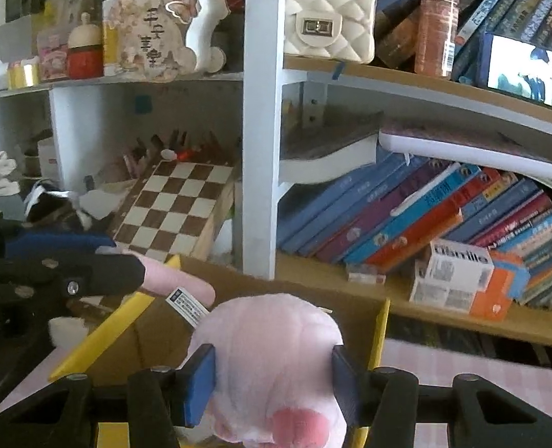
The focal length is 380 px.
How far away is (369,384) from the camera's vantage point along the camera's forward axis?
3.63 inches

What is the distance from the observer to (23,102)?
84.9 cm

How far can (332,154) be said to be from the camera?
18.08 inches

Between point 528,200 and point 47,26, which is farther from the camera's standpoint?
point 47,26

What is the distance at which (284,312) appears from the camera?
0.136m

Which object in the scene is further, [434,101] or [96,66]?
[96,66]

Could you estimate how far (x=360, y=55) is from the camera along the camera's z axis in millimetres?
382

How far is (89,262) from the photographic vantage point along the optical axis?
142mm

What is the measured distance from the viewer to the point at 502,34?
370 millimetres

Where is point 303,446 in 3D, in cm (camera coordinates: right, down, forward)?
(1.0, 7.7, 11.6)

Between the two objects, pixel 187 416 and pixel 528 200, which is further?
pixel 528 200

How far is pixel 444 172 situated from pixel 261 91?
253 mm

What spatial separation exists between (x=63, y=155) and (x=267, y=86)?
1.479 feet

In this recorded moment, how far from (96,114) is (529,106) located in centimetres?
73.5

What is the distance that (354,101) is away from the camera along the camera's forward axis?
0.647 meters

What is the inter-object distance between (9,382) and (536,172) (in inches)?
25.50

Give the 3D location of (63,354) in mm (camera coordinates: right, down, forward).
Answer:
(-271, 160, 410)

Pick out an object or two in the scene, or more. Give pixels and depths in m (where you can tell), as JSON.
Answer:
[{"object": "pink plush limb", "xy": [176, 283]}, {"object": "crowded bookshelf", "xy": [463, 229], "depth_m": 0.484}, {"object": "chessboard", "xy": [176, 206], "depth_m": 0.515}, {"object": "pink plush toy", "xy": [273, 362], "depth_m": 0.125}, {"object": "white shelf post", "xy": [260, 127], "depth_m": 0.424}]
